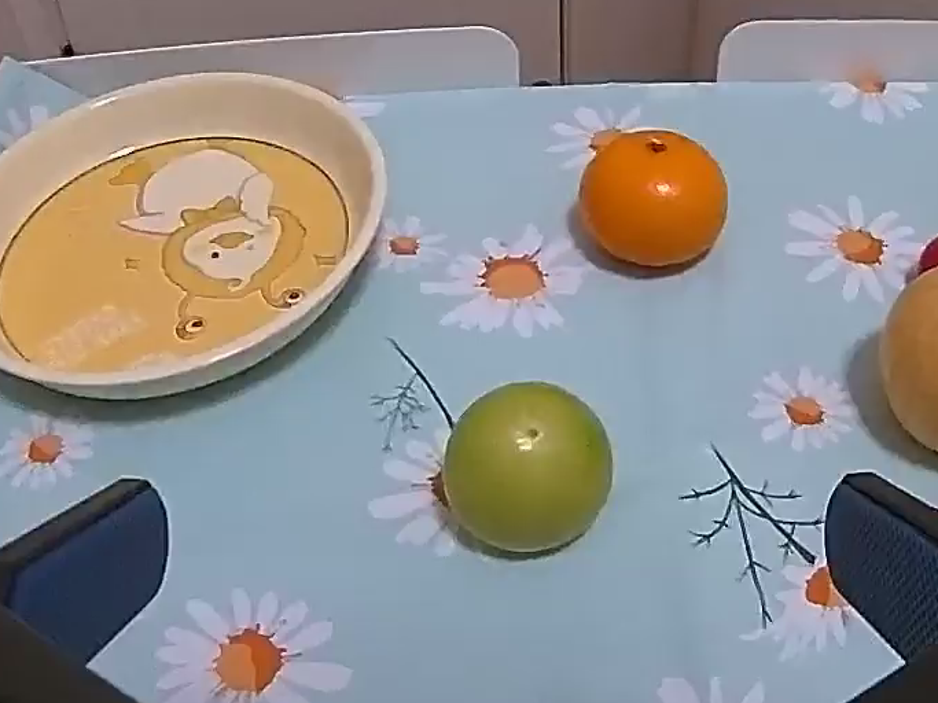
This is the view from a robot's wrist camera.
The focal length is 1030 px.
The green apple at [526, 471] stays where it is. Does the cream bowl at [199, 106] need to move up or down in the image to get there? Down
If the cream bowl at [199, 106] stays put, which way does the green apple at [526, 471] go to reach it, right or left? Left
would the cream bowl at [199, 106] travel farther from the camera or closer to it on its way to the green apple at [526, 471]? Closer
With an aperture of 0.85 inches, is the gripper too narrow for the green apple at [526, 471]? Yep
